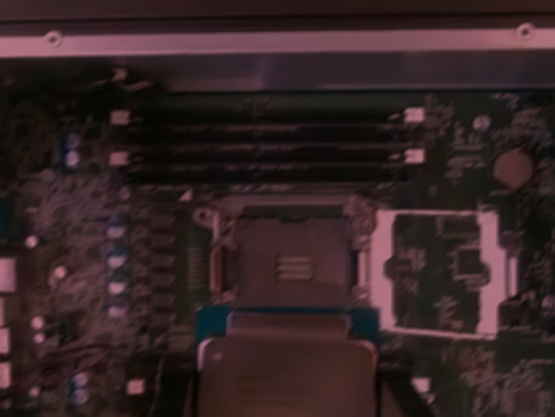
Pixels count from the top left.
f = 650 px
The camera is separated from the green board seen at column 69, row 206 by 336 mm.
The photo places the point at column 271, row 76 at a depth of 303 mm.
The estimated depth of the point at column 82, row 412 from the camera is 340 mm.
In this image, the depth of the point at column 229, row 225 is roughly 335 mm.
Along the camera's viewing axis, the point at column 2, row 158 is 325 mm out.
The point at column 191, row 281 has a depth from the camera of 340 mm.
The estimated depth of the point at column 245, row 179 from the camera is 338 mm.
